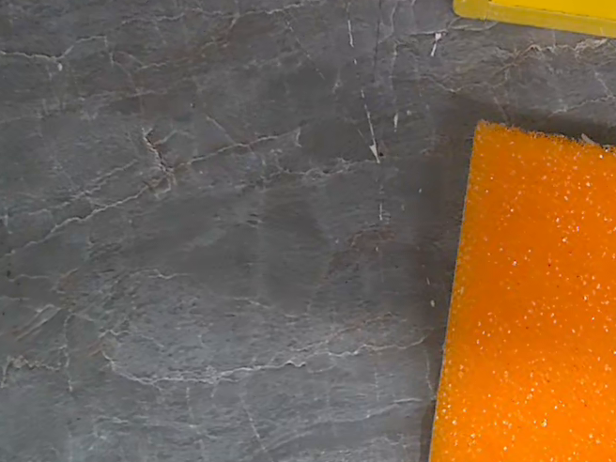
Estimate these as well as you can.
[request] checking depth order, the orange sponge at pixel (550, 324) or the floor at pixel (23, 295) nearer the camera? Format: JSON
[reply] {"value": "orange sponge"}
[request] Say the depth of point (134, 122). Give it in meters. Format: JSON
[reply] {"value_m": 0.248}
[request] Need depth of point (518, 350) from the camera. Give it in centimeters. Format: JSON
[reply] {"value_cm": 18.9}
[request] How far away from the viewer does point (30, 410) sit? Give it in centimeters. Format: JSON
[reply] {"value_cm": 24.0}
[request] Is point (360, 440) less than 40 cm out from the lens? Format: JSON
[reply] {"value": true}
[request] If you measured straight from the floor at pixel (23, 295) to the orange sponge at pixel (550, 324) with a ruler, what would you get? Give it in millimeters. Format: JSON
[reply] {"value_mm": 169}
